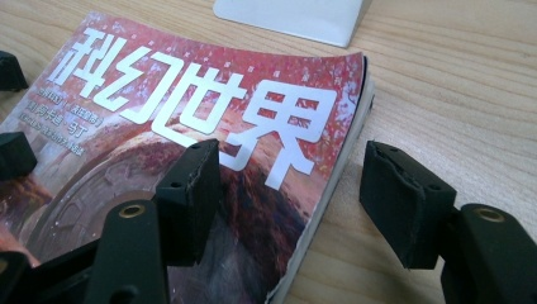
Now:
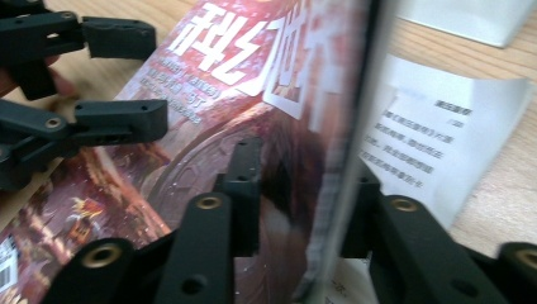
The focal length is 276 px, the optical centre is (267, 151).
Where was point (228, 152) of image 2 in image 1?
[114, 182]
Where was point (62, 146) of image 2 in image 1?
moved
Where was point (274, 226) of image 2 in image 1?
hidden
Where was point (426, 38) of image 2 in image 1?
[285, 44]
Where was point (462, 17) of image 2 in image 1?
[313, 22]
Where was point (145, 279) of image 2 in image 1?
on the gripper
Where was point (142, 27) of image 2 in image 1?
[11, 59]
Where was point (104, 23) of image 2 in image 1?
out of view
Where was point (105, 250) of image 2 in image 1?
on the gripper
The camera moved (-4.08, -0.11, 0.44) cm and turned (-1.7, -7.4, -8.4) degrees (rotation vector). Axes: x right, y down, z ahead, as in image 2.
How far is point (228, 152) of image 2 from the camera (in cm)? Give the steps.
Same point in image 1: (114, 182)
Lens distortion: small
Without the rotation = (114, 182) rotated by (1.7, 7.4, 8.4) degrees = (156, 153)
Parallax in x = 156 - 228 = -72 px
Pixels from centre = 156 - 267 = -111 px
Depth = (focal length * move right - pixels from centre * move ahead) / parallax = (276 * (-4.08) - (-111) * 0.44) / (-72) = (-1126.08 - (-48.84)) / (-72) = -1077.24 / (-72) = 15.0 cm
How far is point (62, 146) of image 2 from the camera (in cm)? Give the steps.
Same point in image 1: it moved, so can't triangulate
Depth ≈ 12.1 cm
